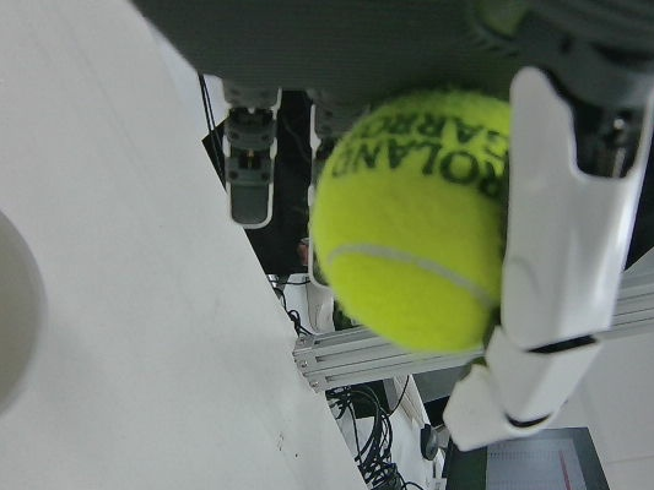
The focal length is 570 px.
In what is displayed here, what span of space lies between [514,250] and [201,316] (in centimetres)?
45.4

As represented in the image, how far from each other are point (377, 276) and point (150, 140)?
17.39 inches

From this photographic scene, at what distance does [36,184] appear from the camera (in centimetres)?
37.2

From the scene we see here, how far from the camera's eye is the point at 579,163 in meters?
0.077

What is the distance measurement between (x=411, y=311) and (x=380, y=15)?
0.053m

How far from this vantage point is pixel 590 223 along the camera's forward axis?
79 mm

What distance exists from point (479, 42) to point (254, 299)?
55.2cm

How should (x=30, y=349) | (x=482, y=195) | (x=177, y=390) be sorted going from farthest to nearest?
(x=177, y=390) > (x=30, y=349) > (x=482, y=195)

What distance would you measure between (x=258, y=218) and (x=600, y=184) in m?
0.141

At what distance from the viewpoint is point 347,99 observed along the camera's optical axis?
0.102m

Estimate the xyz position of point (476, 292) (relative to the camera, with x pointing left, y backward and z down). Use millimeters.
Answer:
(-27, -100, 8)

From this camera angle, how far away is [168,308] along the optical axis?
0.472 metres

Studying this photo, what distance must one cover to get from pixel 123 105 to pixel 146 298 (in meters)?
0.163

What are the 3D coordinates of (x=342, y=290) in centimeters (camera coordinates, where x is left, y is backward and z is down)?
(-0.3, -11.4, 0.9)

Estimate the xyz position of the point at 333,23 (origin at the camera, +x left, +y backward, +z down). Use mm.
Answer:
(-1, -82, -32)

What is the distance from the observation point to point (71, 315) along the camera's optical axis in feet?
1.227

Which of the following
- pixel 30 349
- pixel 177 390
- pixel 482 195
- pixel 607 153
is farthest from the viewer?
pixel 177 390

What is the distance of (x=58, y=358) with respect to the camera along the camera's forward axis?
1.169 feet

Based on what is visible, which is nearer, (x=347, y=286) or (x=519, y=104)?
(x=519, y=104)

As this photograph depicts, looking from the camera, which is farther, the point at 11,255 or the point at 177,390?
the point at 177,390

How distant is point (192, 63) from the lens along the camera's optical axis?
93mm

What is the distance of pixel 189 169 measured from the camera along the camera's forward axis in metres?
0.555

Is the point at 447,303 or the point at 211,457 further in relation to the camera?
the point at 211,457
